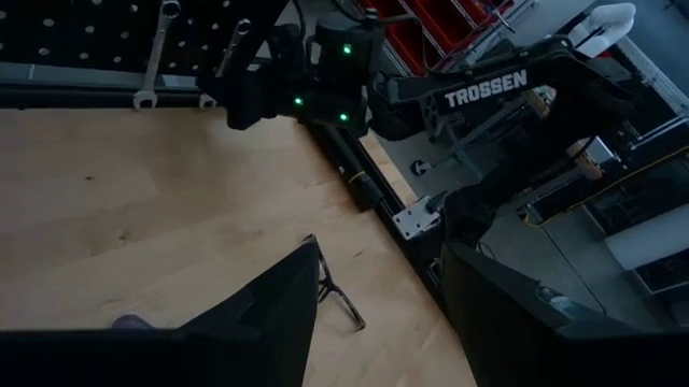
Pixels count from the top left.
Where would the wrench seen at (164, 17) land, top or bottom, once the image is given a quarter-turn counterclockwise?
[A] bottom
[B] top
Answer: A
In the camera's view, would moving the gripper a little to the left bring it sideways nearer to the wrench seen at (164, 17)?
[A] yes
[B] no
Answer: A
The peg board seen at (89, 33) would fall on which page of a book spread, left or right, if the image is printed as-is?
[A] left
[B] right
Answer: A
